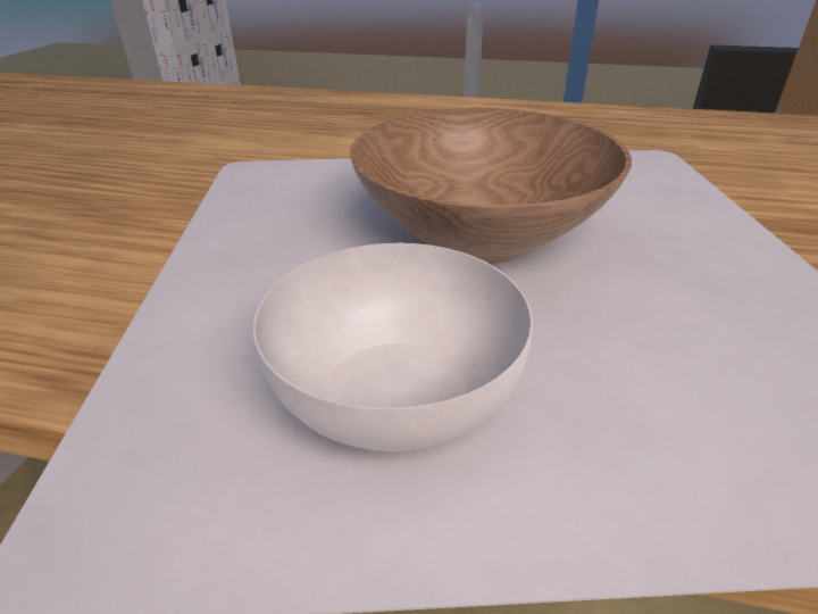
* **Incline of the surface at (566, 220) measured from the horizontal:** 60 deg
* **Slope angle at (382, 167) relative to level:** 54 deg
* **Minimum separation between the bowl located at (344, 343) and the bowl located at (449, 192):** 0.022 meters
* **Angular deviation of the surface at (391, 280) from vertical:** 20 deg
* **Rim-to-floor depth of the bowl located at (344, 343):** 0.047 meters
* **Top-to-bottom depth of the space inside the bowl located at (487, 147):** 0.065 meters
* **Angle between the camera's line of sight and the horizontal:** 35 deg
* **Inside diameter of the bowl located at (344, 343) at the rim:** 0.119 meters
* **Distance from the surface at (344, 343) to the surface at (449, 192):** 0.186 meters
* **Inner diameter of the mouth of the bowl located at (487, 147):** 0.173 meters
